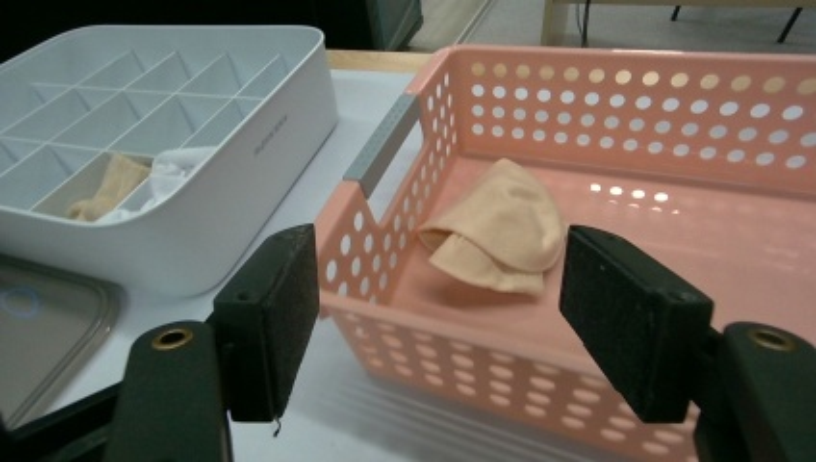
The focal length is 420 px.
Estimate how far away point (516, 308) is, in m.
0.231
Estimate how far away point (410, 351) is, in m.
0.171
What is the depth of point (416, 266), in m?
0.259
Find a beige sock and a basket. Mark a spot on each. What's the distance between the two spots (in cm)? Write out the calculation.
Beige sock: at (499, 235), depth ~ 23.0 cm
Basket: at (385, 145), depth ~ 21.7 cm
Gap across the image ~ 7.7 cm
Depth gap = 23.0 - 21.7 = 1.3 cm
Distance = sqrt(gap across the image**2 + depth gap**2) = sqrt(7.7**2 + 1.3**2) = 7.8 cm
